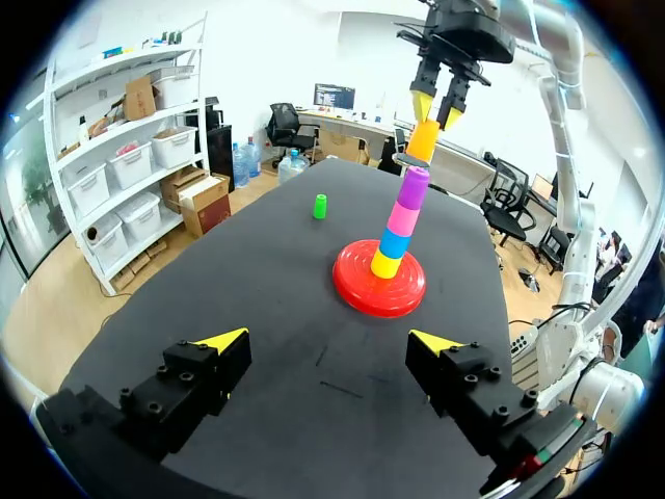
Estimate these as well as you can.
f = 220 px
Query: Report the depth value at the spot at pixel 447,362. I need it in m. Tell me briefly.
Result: The spot at pixel 447,362 sits 0.076 m from the camera.
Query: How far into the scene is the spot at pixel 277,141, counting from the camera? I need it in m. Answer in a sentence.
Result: The range from the camera to the spot at pixel 277,141 is 2.483 m.
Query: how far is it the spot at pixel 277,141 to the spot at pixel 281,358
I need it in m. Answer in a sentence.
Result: A straight line from the spot at pixel 277,141 to the spot at pixel 281,358 would be 2.815 m long.
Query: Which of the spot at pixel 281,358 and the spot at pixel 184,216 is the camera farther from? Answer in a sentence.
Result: Between the spot at pixel 281,358 and the spot at pixel 184,216, the greater distance from the camera belongs to the spot at pixel 184,216.
